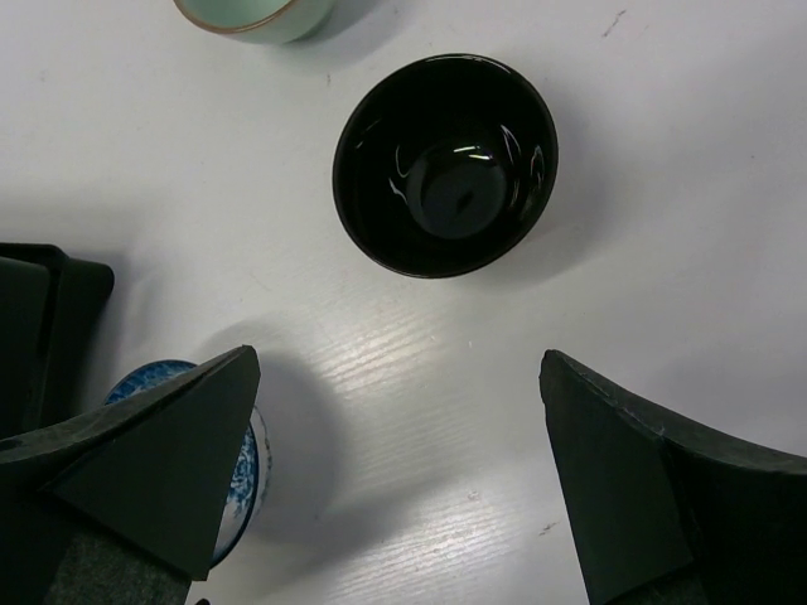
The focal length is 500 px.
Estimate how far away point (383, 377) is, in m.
0.300
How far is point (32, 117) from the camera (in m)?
0.422
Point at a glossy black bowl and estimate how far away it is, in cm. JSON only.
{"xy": [447, 163], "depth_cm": 28.3}
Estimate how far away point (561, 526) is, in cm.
26.1
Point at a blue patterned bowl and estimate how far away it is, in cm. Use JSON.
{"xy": [250, 475], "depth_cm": 28.2}
